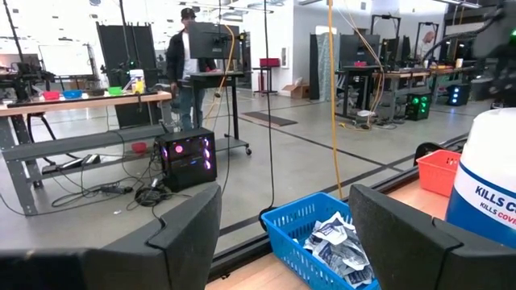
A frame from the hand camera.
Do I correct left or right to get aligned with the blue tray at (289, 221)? right
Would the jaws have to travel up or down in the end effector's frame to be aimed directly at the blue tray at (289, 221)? down
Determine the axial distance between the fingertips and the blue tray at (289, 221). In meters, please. 0.201 m
